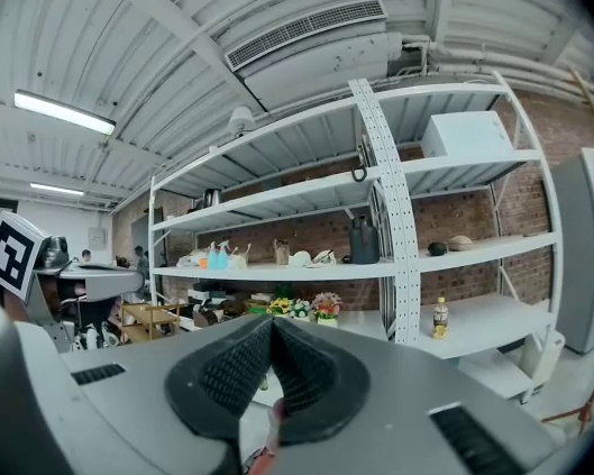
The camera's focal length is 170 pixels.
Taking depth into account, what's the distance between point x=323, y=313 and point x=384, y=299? around 20.6 in
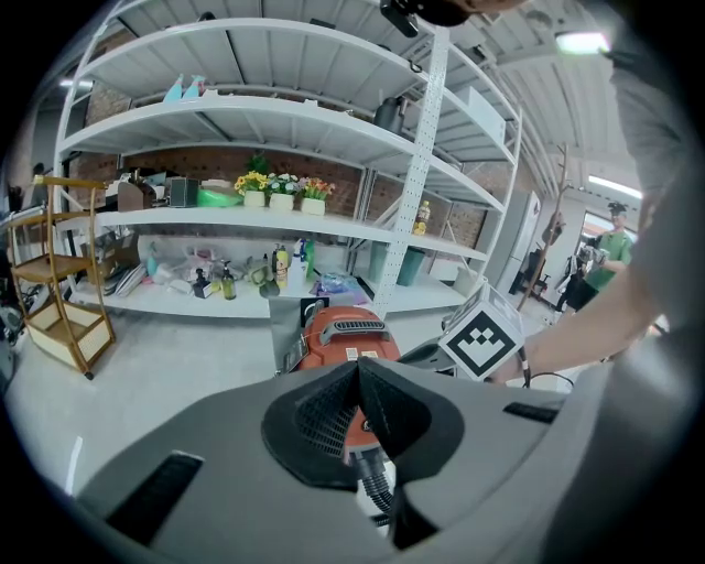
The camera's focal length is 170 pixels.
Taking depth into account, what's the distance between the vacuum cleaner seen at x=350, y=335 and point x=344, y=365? around 9.4 in
